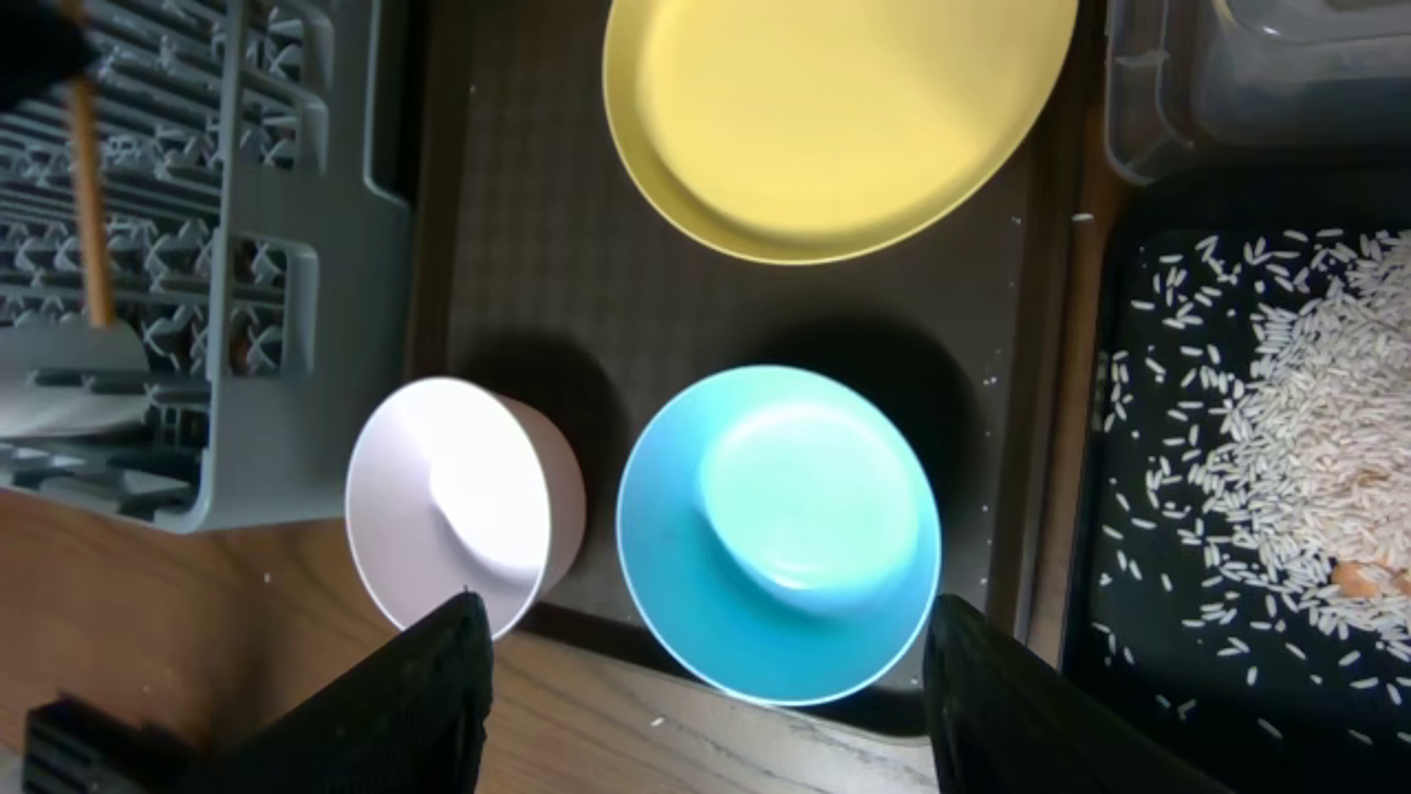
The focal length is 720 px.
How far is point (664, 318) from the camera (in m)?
0.32
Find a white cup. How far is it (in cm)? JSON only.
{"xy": [468, 499], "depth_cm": 36.2}
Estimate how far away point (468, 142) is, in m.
0.37
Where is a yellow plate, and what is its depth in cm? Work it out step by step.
Location: (821, 117)
Endpoints: (614, 132), (1026, 132)
Apparent size = 1026 - 614 = 412 px
Actual size: about 16.4 cm
Distance from the camera = focal length * actual size / apparent size = 720 * 16.4 / 412 = 28.7 cm
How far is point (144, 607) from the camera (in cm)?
49.0
